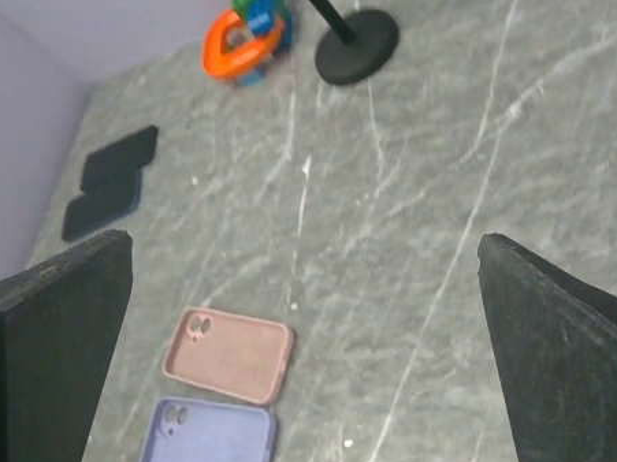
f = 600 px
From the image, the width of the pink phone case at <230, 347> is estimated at 7.5 cm.
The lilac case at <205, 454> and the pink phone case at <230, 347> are 10.0 cm apart.
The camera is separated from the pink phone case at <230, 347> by 60.2 cm.
